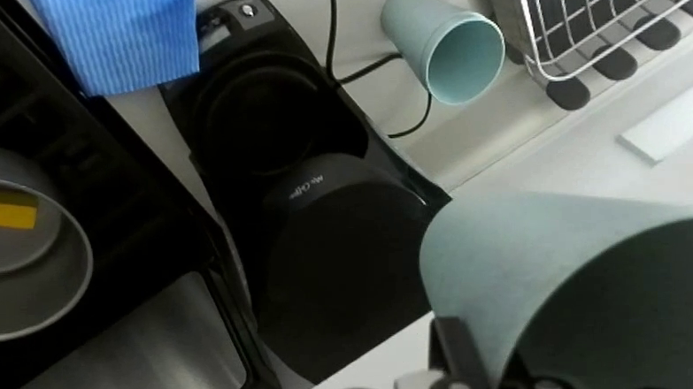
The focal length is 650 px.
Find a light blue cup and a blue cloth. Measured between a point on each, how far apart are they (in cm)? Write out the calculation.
Light blue cup: pixel (414, 17), depth ≈ 66.9 cm
Blue cloth: pixel (116, 8), depth ≈ 61.5 cm
Offset across the image ≈ 28.8 cm
Depth offset = 66.9 - 61.5 = 5.4 cm
Total distance = √(offset across the image² + depth offset²) = √(28.8² + 5.4²) = 29.3 cm
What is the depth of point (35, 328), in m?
0.675
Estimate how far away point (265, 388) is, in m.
0.644
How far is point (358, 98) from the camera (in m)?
0.790
